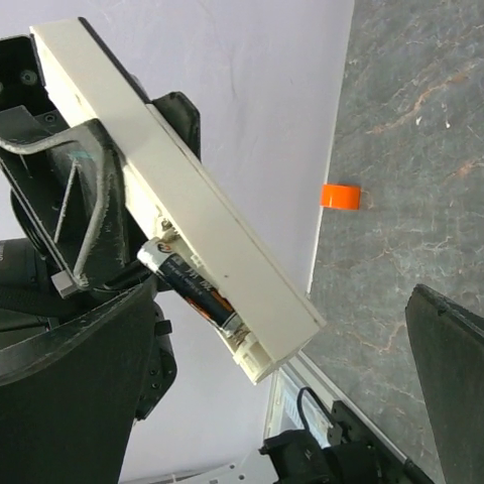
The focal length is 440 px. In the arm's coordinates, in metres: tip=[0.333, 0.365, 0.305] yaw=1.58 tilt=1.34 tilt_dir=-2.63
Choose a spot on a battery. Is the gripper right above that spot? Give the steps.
Battery: at (160, 259)
Spot straight below the gripper: (280, 292)
Error right in the picture ≈ -0.013 m
Error up in the picture ≈ 0.011 m
Picture right, in the arm's axes = (cos(yaw), sin(yaw)) = (cos(1.58), sin(1.58)) = (-0.009, 1.000)
Picture up, in the arm's axes = (-sin(yaw), cos(yaw)) = (-1.000, -0.009)
Move = error right × picture right + error up × picture up = -0.013 × (-0.009, 1.000) + 0.011 × (-1.000, -0.009) = (-0.011, -0.013) m
New position = tip + move = (0.333, 0.365) + (-0.011, -0.013) = (0.322, 0.352) m
Distance to move = √((-0.011)² + (-0.013)²) = 0.017 m
Lined up (within 0.02 m)? 0.017 < 0.02, so yes
